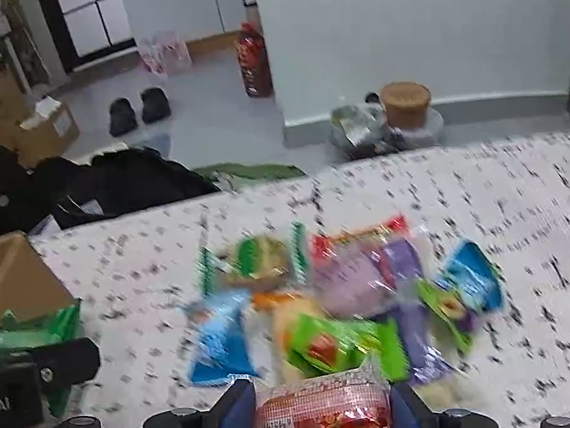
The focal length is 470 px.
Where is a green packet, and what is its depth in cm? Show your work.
Pixel: (322, 345)
Edge pixels: (288, 344), (403, 350)
Span in the image = sqrt((403 - 288)^2 + (350 - 344)^2) = 115 px
Physical span ≈ 6.0 cm
Distance = focal length * physical span / span in the image = 470 * 6.0 / 115 = 24.5 cm
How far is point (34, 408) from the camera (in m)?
0.119
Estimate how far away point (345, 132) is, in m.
1.175
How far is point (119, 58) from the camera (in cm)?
259.9
